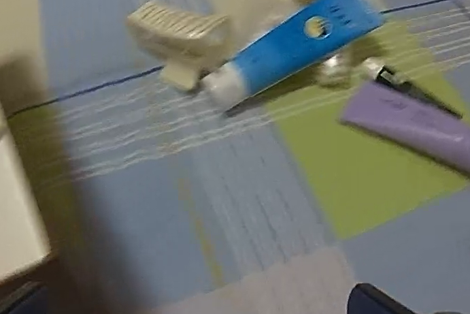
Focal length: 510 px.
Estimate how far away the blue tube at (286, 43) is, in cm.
36.7
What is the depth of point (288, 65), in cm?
34.3
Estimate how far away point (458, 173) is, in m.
0.32
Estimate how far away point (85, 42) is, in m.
0.40
